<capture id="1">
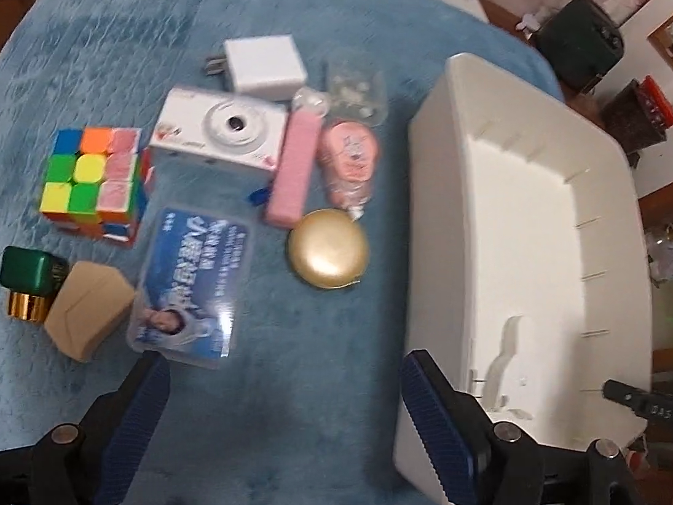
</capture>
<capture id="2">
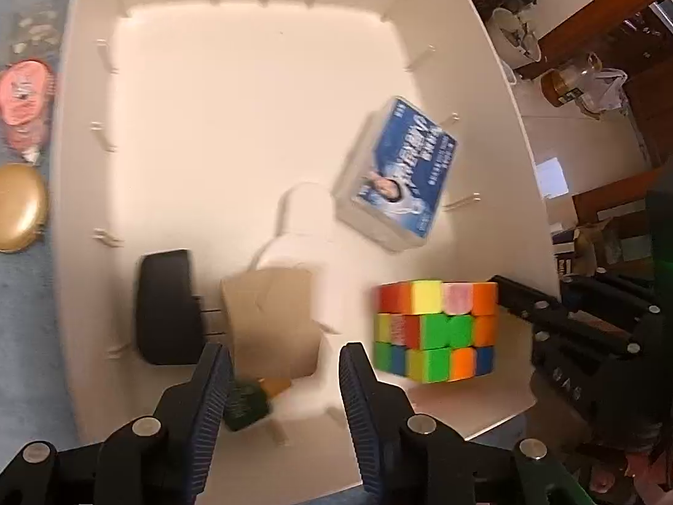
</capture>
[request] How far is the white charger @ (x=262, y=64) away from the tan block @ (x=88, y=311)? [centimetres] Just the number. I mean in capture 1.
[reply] 21.0
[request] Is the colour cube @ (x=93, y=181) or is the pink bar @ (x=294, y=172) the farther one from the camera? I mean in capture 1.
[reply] pink bar
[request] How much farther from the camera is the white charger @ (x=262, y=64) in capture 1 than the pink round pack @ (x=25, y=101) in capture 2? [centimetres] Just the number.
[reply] 7.5
